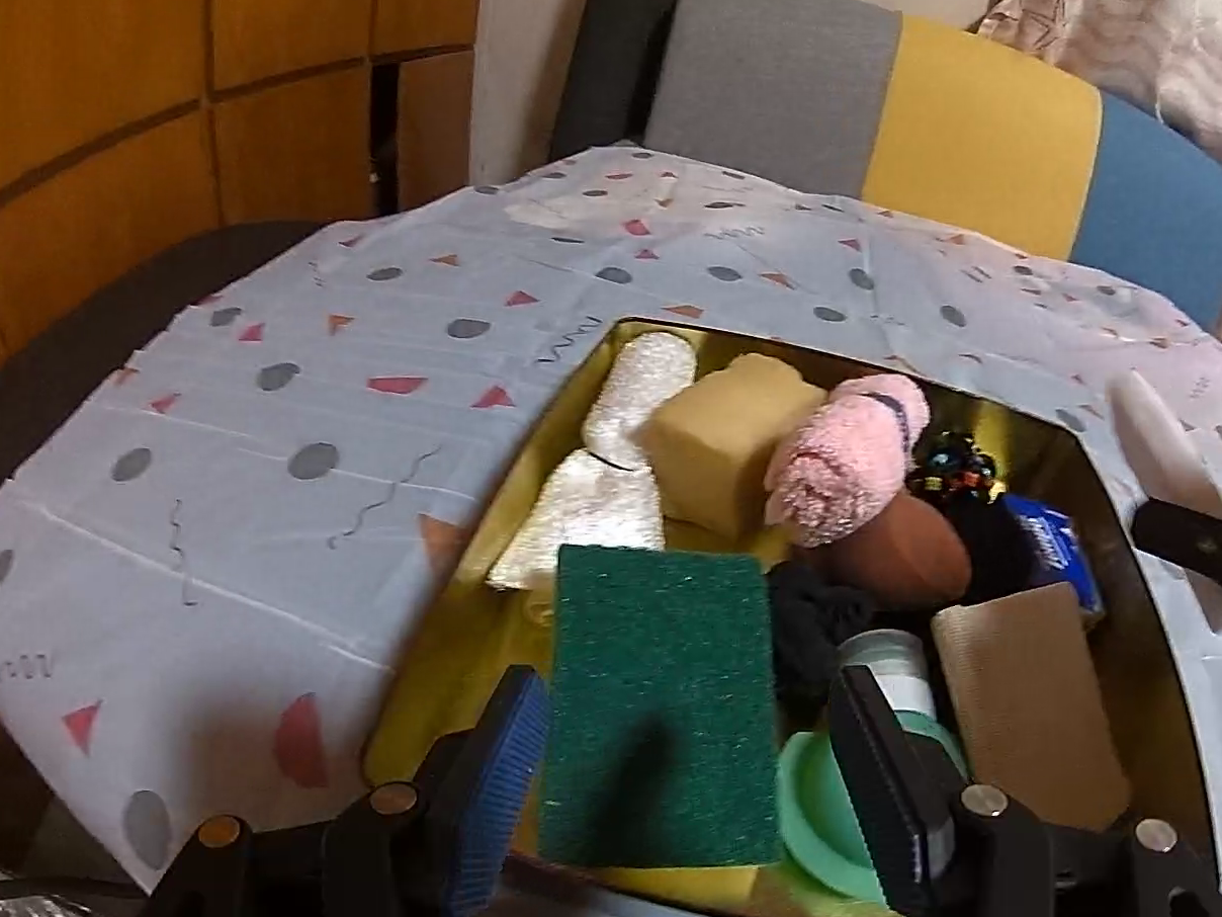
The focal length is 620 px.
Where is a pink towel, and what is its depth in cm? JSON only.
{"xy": [838, 469], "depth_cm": 20.4}
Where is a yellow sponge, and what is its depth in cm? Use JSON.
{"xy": [708, 441], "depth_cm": 24.3}
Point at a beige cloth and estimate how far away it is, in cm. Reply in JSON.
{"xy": [1017, 661], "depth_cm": 19.3}
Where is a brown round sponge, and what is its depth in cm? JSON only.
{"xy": [910, 561], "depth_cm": 22.1}
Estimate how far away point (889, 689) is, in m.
0.190
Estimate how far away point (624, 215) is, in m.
0.609
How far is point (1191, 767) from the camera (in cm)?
16.0
